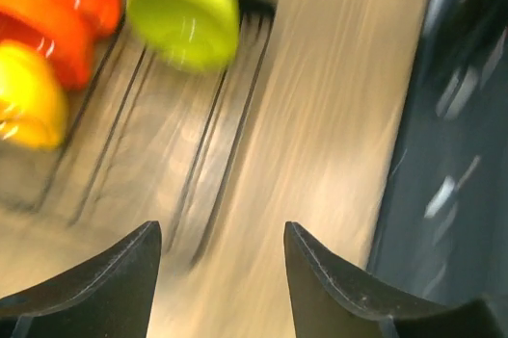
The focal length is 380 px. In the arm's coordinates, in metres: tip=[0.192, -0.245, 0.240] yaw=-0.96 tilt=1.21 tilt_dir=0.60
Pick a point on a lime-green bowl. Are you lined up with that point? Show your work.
Lime-green bowl: at (182, 10)
Spot straight below the gripper: (219, 279)
Offset right in the picture ≈ -0.041 m
Offset up in the picture ≈ 0.248 m
Picture right, in the arm's axes = (cos(yaw), sin(yaw)) = (cos(-0.96), sin(-0.96)) = (0.574, -0.819)
Picture up, in the arm's axes = (-sin(yaw), cos(yaw)) = (0.819, 0.574)
Move = offset right × picture right + offset up × picture up = -0.041 × (0.574, -0.819) + 0.248 × (0.819, 0.574) = (0.180, 0.176) m
New position = tip + move = (0.192, -0.245) + (0.180, 0.176) = (0.372, -0.069) m
Length of the move = √(0.180² + 0.176²) = 0.252 m
Lined up (within 0.02 m)? 0.252 ≥ 0.02, so no
